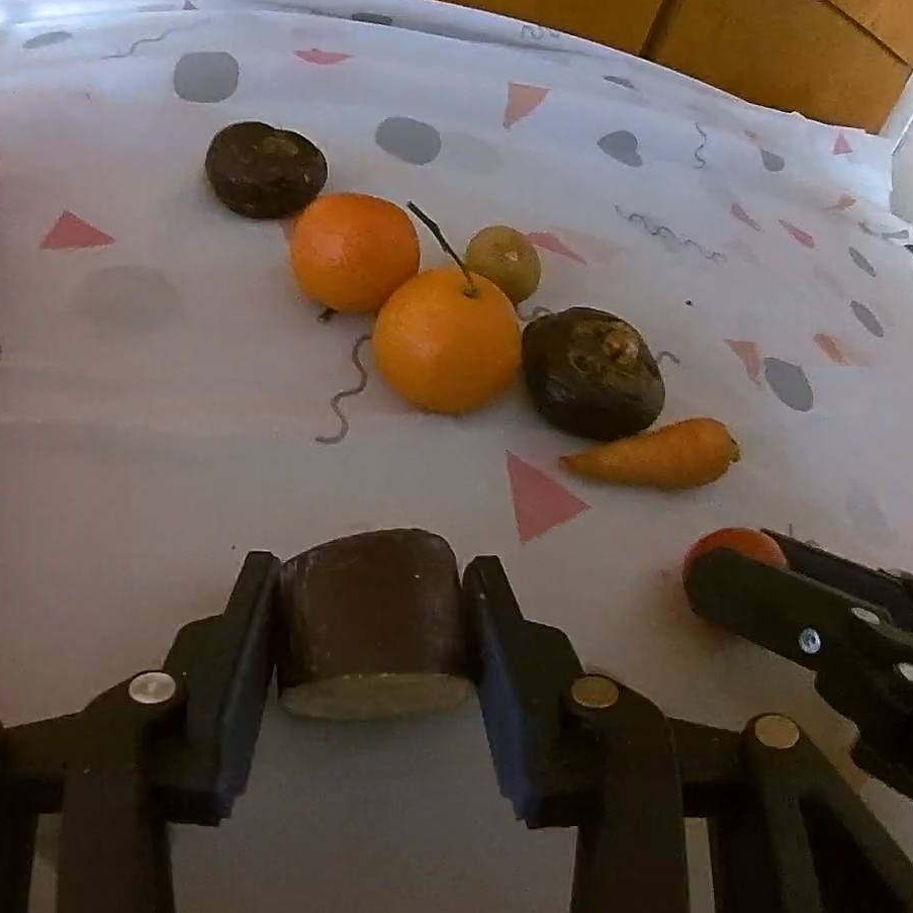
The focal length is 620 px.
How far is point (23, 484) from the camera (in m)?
0.128
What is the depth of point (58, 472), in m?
0.132
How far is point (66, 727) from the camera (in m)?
0.070
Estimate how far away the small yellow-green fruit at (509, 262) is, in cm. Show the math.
Physical span ≈ 2.7 cm
Opposite edges: (472, 237), (539, 282)
Apparent span = sqrt((539 - 472)^2 + (282 - 237)^2) = 81 px
Distance = focal length * physical span / apparent span = 620 * 2.7 / 81 = 20.7 cm
